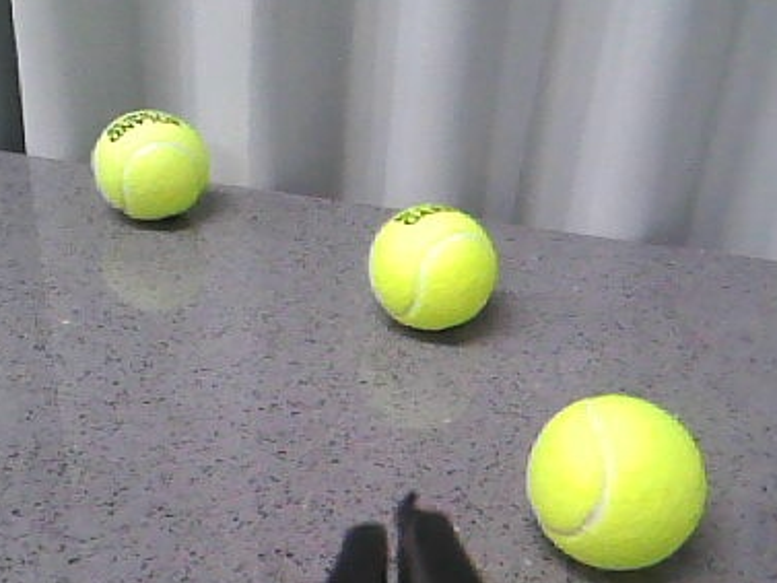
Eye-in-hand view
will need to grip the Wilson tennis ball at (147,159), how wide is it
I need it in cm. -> 6.6 cm.
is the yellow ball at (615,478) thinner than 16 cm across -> Yes.
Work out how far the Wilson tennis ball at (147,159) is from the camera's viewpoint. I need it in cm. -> 59.8 cm.
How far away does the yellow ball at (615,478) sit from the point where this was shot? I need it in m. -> 0.368 m.
